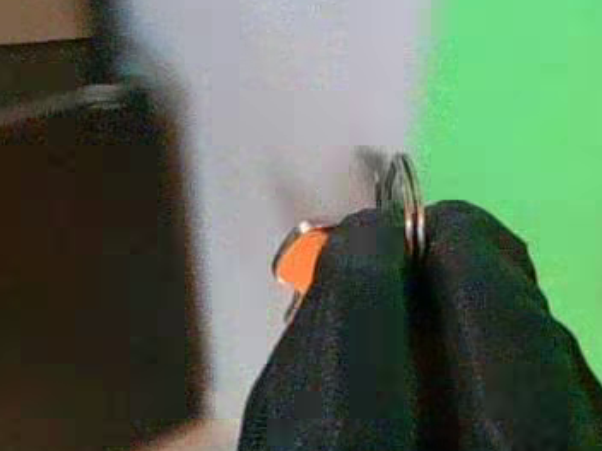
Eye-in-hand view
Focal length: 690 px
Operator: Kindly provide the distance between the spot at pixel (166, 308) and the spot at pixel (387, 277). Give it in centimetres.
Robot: 70.9
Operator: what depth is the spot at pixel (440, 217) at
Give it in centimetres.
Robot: 8.8
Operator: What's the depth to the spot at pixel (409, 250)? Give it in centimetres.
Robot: 8.6
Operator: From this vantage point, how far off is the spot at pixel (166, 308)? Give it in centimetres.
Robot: 76.3
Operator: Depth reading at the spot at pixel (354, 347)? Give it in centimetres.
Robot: 6.4
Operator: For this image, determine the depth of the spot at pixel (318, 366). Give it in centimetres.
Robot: 6.4
